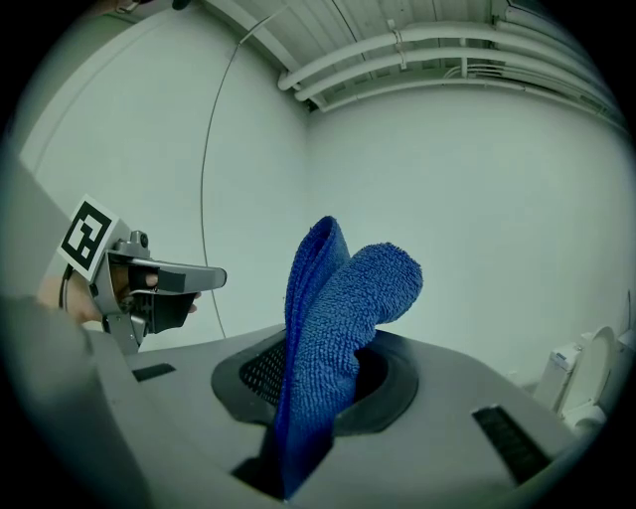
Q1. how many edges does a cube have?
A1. a cube has twelve edges.

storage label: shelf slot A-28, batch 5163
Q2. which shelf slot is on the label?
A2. the label says shelf slot A-28.

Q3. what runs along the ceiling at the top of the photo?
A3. some pale pipes run along it.

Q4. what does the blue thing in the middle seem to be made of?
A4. it looks like soft, fuzzy terry or microfiber fabric.

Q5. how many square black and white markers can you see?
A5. just one

Q6. Give me the depth of the cloth near (x=338, y=307). Round it.
A6. 6cm

